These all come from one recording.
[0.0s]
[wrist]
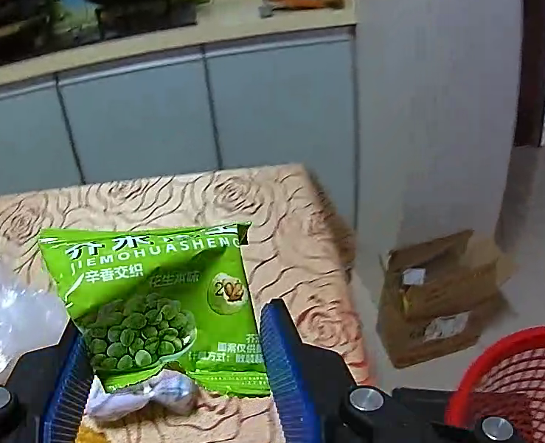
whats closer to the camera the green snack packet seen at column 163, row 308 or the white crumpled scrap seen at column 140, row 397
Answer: green snack packet
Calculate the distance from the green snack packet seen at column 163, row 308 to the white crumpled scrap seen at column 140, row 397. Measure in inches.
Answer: 7.1
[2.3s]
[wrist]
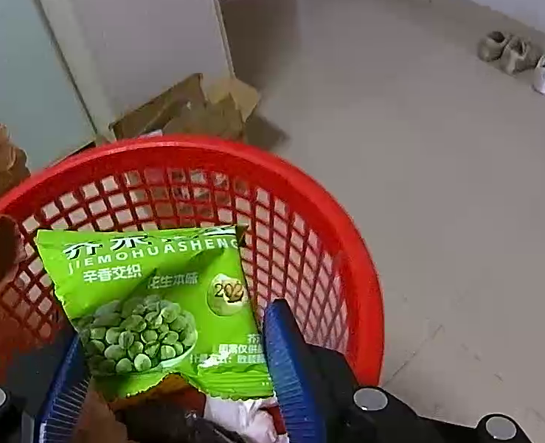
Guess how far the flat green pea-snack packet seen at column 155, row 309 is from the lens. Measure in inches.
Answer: 4.2
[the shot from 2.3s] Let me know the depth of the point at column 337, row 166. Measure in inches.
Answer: 45.3
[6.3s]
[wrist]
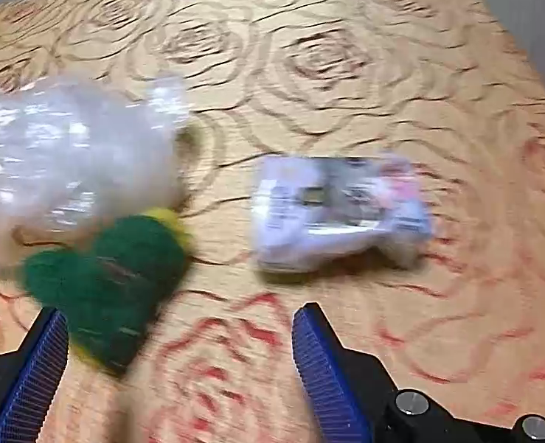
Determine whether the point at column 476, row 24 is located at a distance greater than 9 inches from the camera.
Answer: Yes
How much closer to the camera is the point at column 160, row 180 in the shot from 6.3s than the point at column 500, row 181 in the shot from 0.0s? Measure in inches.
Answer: 34.5
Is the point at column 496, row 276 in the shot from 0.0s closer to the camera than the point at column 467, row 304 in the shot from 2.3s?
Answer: No
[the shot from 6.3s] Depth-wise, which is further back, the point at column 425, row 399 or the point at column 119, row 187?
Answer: point at column 119, row 187
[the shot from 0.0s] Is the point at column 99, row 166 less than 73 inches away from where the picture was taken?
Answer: Yes
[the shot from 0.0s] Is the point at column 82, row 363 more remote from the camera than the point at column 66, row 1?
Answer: No
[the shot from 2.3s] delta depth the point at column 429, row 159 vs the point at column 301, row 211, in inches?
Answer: 36.8
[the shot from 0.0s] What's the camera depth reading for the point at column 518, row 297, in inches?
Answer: 49.5
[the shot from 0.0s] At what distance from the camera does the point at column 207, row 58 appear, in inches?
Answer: 40.2
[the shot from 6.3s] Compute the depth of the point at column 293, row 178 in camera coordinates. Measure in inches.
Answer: 7.0
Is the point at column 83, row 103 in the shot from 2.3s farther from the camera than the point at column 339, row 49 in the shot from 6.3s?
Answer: Yes
